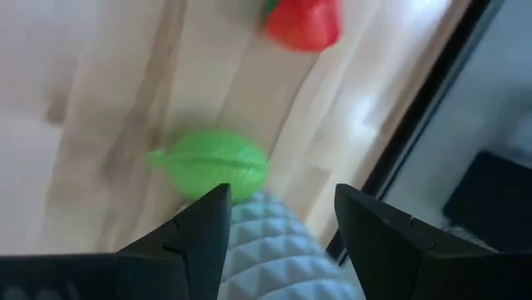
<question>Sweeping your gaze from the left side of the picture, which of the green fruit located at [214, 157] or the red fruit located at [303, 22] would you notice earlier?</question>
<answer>the green fruit</answer>
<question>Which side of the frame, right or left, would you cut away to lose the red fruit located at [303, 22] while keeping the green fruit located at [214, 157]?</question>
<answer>right</answer>
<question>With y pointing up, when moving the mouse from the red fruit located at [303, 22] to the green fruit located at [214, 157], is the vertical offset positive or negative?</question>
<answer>negative</answer>
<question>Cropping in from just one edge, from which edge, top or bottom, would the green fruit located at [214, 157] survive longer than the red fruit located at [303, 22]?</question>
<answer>top</answer>
